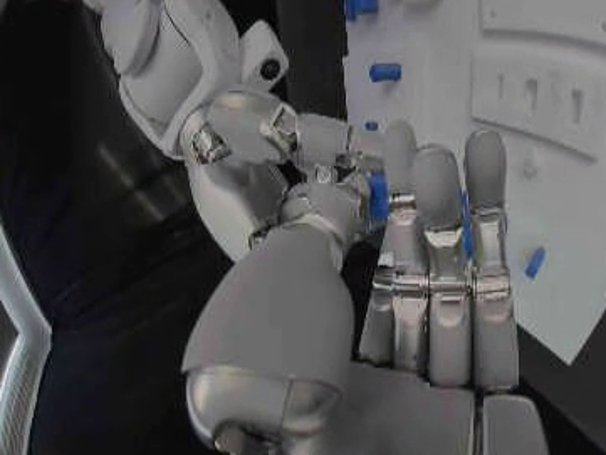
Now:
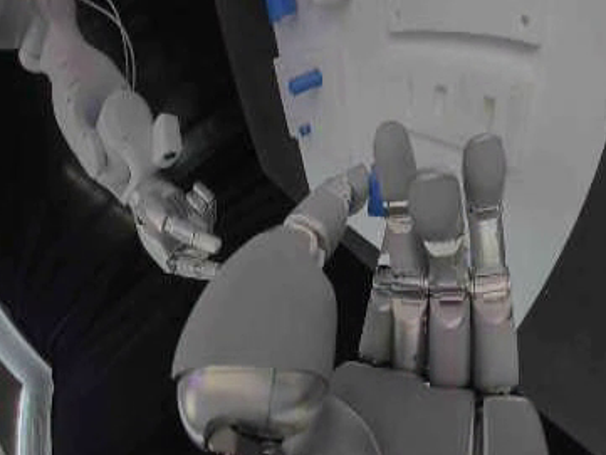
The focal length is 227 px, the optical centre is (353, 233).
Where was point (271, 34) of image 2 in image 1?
[342, 33]
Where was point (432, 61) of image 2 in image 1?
[523, 57]
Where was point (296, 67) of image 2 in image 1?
[371, 61]
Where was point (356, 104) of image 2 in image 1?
[436, 100]
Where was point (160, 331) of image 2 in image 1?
[170, 324]
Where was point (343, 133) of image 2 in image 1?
[417, 128]
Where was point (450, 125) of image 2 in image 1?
[539, 116]
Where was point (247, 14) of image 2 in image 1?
[315, 15]
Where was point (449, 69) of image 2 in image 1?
[540, 64]
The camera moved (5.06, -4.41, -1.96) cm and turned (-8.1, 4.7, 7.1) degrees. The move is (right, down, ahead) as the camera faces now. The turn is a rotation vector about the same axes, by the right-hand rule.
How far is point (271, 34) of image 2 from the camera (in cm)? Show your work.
In image 1: (342, 33)
Lens distortion: too large to triangulate
Depth ≈ 28.8 cm
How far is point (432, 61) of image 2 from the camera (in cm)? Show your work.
In image 1: (523, 57)
Lens distortion: too large to triangulate
Depth ≈ 13.8 cm
